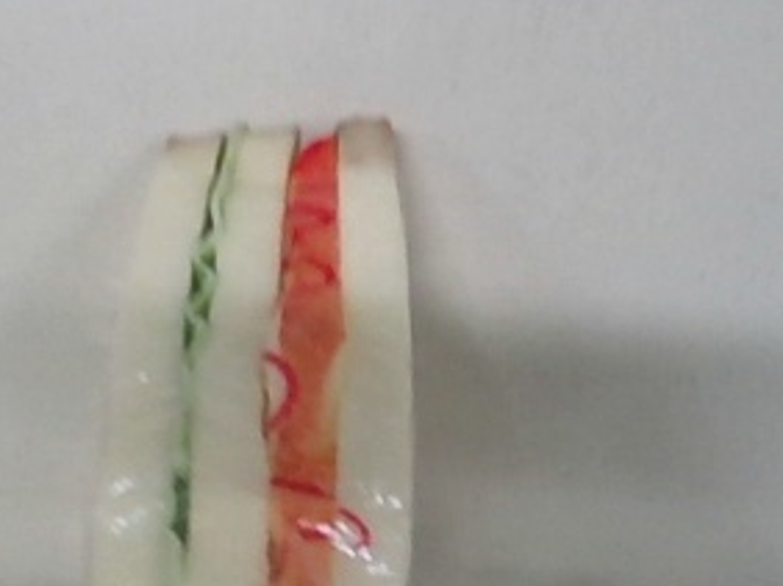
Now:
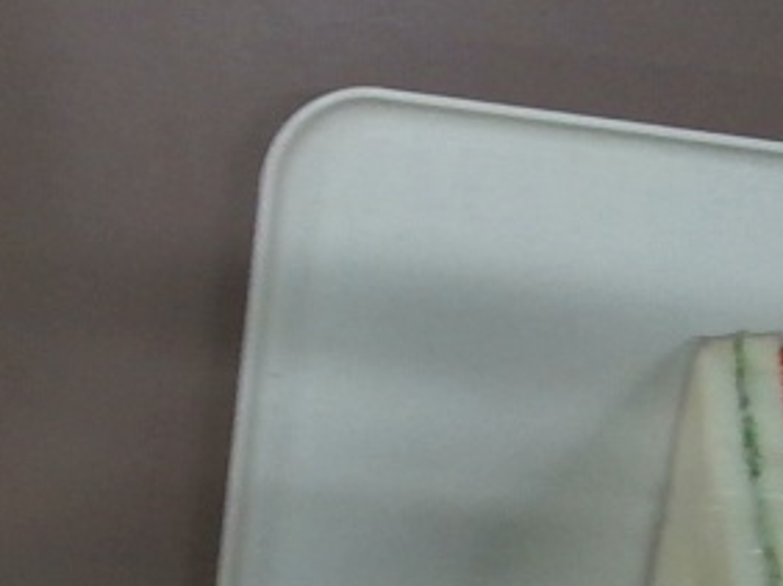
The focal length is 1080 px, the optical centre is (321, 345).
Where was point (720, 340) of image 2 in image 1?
[196, 142]
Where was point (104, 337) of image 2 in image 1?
out of view
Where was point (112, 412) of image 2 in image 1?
out of view
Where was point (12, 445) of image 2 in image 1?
out of view
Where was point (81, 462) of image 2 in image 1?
out of view
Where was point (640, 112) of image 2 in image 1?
out of view
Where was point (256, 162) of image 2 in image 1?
out of view
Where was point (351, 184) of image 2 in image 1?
out of view
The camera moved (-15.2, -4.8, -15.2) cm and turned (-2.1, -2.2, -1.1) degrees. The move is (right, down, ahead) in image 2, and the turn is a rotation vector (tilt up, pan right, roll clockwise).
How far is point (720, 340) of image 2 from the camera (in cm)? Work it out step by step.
Same point in image 1: (196, 142)
Lens distortion: small
Without the rotation = (196, 142) rotated by (2.1, 2.2, 1.1) degrees = (241, 100)
Parallax in x = 241 − 720 = -479 px
Pixels from centre = 241 − 321 = -80 px
Depth = (focal length × move right − pixels from centre × move ahead) ÷ parallax = (1080 × (-15.2) − (-80) × (-15.2)) ÷ (-479) = (-16416 − 1216) ÷ (-479) = -17632 ÷ (-479) = 36.8 cm
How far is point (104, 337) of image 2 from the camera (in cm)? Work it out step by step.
Same point in image 1: out of view, so can't triangulate
Estimated depth ≈ 38.4 cm
